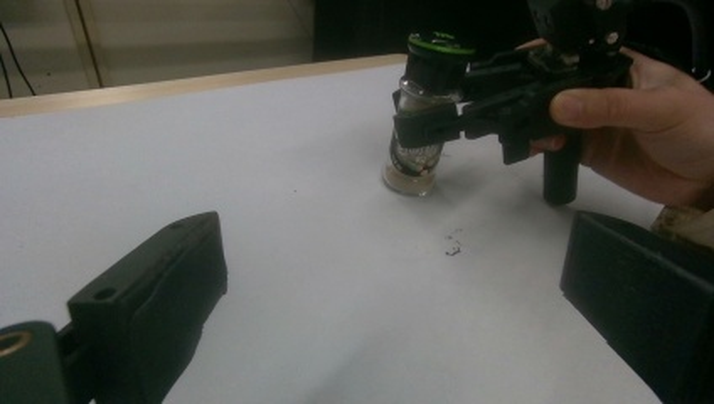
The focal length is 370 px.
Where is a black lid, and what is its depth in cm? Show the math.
Location: (436, 63)
Edges: (409, 47), (461, 75)
Size in pixels = √((461 - 409)² + (75 - 47)²) = 59 px
Actual size ≈ 3.6 cm
Distance = focal length × actual size / size in pixels = 370 × 3.6 / 59 = 22.6 cm
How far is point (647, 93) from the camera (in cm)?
19.5
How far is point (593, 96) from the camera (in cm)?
19.4
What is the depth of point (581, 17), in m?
0.19
